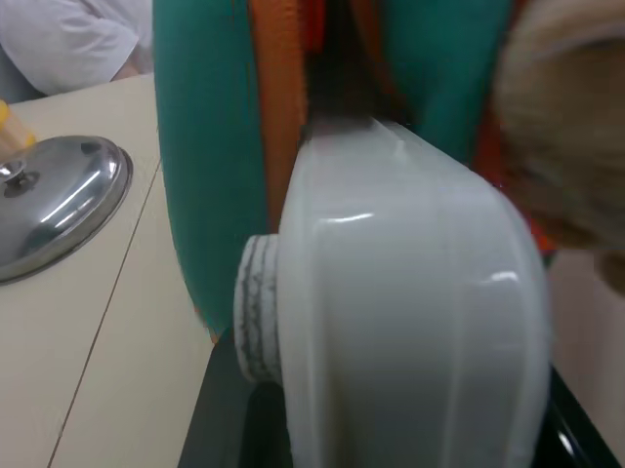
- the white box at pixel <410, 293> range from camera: 0.06 metres.
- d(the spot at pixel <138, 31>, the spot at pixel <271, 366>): 0.84 metres.
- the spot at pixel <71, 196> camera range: 0.41 metres.
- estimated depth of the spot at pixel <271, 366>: 0.06 metres.
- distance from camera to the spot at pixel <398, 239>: 0.06 metres.
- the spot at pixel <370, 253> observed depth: 0.06 metres.
